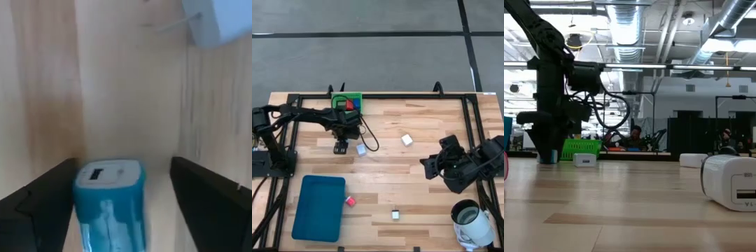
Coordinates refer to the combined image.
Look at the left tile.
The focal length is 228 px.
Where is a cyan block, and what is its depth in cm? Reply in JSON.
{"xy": [110, 204], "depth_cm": 8.0}
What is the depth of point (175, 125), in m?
0.103
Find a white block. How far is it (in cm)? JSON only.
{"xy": [238, 17], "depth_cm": 6.9}
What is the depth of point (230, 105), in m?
0.100
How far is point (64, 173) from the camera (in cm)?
8.6
